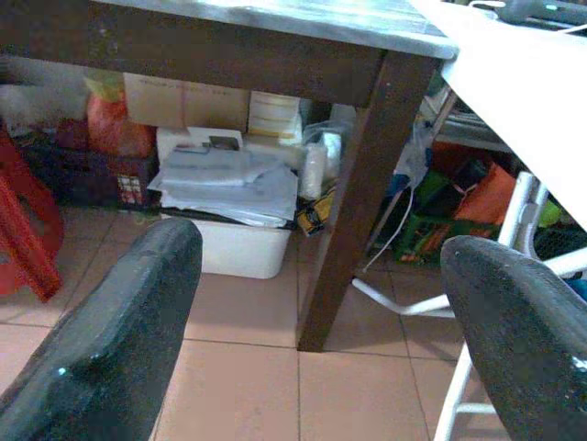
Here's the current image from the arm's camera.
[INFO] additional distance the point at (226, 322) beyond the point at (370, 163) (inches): 15.1
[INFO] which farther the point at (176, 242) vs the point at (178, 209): point at (178, 209)
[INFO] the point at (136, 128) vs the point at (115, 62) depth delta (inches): 23.6
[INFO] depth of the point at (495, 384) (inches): 3.0
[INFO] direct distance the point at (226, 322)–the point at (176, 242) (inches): 34.8
